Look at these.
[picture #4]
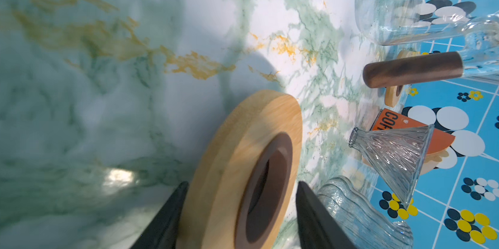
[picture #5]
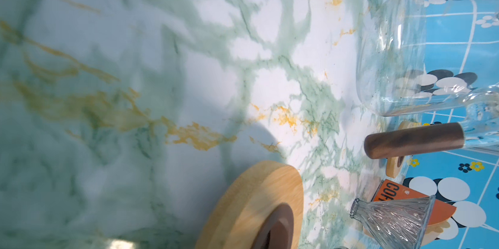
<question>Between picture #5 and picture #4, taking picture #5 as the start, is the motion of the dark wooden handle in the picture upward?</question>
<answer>yes</answer>
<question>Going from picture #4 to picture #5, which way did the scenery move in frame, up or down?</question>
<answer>down</answer>
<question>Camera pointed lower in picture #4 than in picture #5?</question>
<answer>yes</answer>
